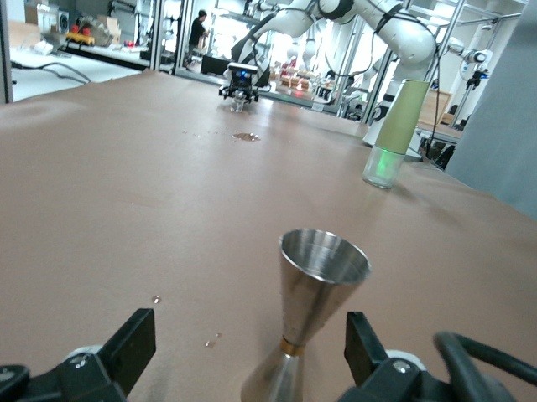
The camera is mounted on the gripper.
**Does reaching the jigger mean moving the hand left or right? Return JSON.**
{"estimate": "right"}

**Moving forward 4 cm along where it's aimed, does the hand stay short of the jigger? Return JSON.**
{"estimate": false}

